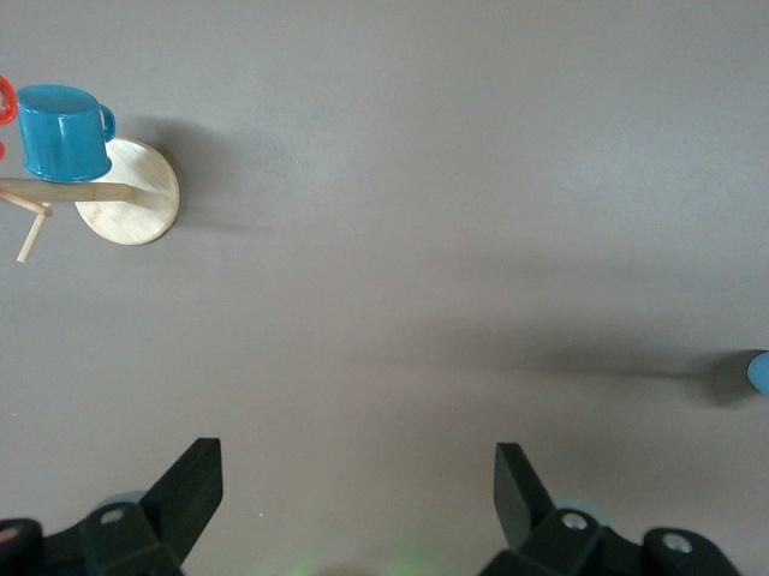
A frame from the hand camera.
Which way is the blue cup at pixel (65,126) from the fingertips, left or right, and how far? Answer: 28.6 cm left to line up with the blue cup at pixel (65,126).
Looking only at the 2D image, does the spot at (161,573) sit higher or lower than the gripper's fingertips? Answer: In the 2D image, the spot at (161,573) appears lower than the gripper's fingertips.
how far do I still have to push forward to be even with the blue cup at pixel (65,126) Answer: Roughly 27.6 cm ahead of the tips.
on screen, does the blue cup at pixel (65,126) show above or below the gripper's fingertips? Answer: The blue cup at pixel (65,126) appears above the gripper's fingertips in the image.
